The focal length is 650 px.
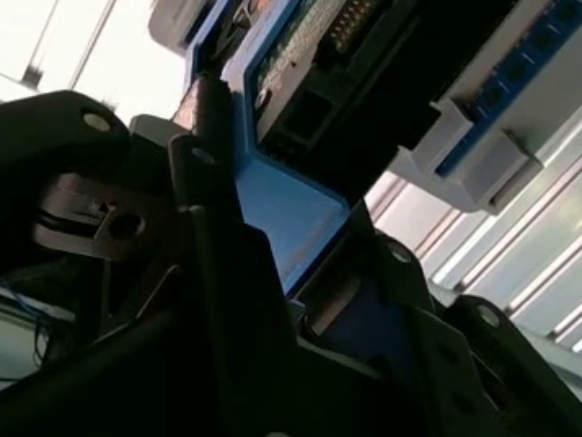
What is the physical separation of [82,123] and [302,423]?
6.2 centimetres

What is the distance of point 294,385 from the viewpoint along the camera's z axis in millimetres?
79

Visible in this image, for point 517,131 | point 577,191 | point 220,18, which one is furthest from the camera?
point 577,191

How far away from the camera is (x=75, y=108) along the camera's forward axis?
0.109 m

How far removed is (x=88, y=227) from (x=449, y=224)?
302mm

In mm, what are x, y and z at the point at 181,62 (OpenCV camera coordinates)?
(-54, -77, 312)

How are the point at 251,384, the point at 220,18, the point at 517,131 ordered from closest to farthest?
1. the point at 251,384
2. the point at 220,18
3. the point at 517,131

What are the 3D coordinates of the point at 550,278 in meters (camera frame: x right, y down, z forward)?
(0.155, 0.036, 0.411)

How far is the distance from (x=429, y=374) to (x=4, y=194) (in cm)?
6.7

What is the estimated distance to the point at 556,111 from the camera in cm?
33.8

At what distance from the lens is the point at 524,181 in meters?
0.335

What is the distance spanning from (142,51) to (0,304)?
110.2 centimetres

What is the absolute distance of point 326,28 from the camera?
12.5 centimetres

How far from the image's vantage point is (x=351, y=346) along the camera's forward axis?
0.387 feet

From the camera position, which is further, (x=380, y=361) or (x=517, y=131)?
(x=517, y=131)

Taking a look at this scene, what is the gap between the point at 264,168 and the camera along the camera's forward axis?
0.128 metres

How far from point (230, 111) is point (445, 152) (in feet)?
0.628

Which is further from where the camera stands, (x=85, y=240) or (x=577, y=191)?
(x=577, y=191)

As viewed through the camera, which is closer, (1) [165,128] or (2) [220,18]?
(1) [165,128]

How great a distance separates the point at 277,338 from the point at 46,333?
127.7cm

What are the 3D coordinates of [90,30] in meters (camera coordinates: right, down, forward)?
(-0.096, -0.091, 0.299)

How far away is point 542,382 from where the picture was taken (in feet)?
0.385

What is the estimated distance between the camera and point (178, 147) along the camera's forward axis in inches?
4.61
